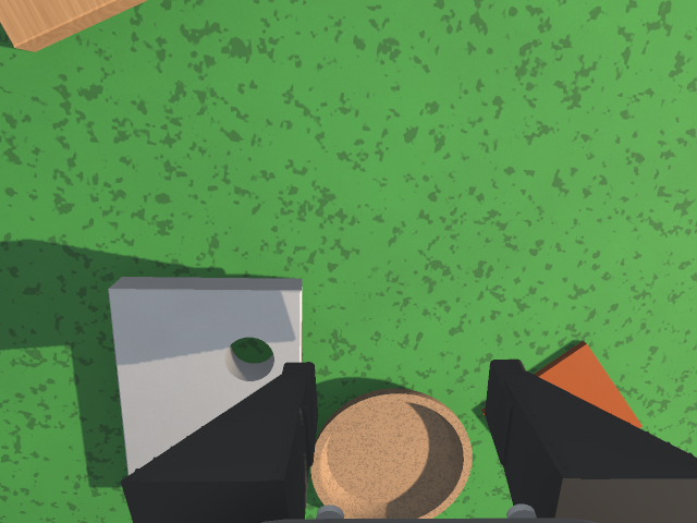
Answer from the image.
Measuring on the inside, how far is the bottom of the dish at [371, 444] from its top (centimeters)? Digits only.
0.9
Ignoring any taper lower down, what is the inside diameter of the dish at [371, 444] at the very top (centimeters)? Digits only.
5.9
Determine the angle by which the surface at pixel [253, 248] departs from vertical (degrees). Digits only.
90
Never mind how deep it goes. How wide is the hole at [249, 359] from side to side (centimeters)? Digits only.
1.8
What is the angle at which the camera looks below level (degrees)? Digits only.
73
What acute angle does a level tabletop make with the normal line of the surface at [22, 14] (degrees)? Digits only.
90
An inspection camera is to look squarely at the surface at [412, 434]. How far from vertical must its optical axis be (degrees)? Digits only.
0
